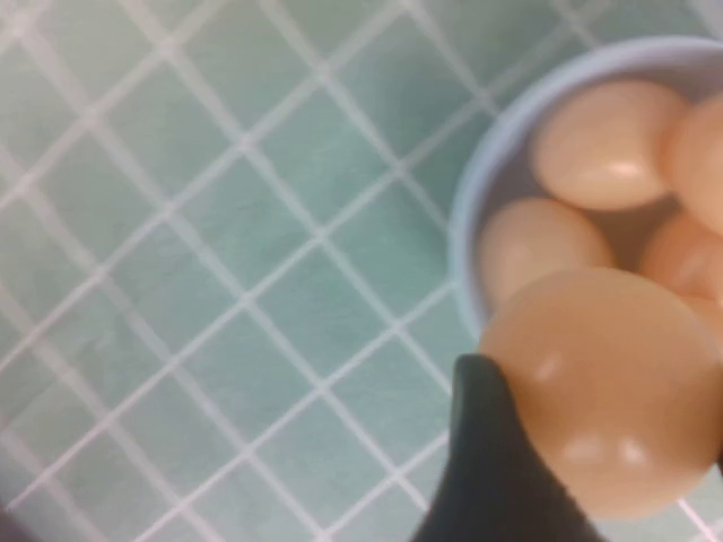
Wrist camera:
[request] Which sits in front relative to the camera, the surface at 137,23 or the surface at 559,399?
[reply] the surface at 559,399
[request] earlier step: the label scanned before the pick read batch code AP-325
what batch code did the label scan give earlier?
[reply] the batch code was AP-325.
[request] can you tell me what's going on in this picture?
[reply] a gripper with dark fingers is holding an egg over a round bowl with more eggs in it, on a green checked surface.
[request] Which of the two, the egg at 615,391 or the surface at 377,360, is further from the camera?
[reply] the surface at 377,360
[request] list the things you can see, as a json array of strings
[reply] ["eggs", "bowl", "gripper fingers", "green checked surface"]
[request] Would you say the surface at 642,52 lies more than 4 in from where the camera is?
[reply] yes
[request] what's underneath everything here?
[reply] a green surface with pale criss-cross lines
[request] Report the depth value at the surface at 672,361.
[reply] 4.5 in
